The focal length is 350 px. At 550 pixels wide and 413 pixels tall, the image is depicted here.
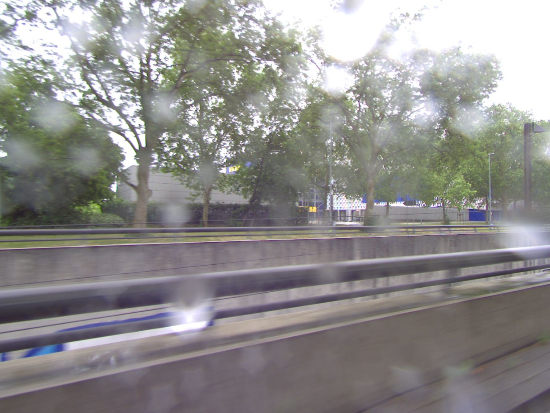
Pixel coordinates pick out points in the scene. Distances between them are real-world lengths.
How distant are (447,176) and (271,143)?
39.0 metres

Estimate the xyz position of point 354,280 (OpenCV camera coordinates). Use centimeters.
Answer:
(296, 269, 1348)

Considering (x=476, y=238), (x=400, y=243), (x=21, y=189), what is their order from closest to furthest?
(x=400, y=243) → (x=476, y=238) → (x=21, y=189)

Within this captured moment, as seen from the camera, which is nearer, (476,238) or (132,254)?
(132,254)

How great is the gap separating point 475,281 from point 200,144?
24.3 meters

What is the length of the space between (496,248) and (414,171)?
113 ft

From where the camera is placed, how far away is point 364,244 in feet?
45.6

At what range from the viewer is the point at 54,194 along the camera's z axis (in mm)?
32311

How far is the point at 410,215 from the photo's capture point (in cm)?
7925

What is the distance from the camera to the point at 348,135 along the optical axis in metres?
35.9

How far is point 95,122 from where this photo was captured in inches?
888

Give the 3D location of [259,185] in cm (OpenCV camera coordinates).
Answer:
(-175, -218, 3890)

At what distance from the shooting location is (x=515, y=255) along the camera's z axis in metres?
20.7

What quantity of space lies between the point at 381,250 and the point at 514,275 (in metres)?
11.3

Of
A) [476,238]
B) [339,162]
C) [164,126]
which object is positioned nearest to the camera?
[476,238]

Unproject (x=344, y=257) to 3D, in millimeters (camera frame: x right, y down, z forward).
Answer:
(2565, 1806, 13244)

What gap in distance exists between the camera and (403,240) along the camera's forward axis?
15262mm

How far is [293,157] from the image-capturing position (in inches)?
1642

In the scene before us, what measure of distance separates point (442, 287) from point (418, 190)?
45541mm

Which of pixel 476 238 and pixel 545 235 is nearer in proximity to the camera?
pixel 476 238

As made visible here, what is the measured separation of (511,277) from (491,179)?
49006mm

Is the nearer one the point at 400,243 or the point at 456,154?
the point at 400,243

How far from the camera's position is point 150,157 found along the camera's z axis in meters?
22.2
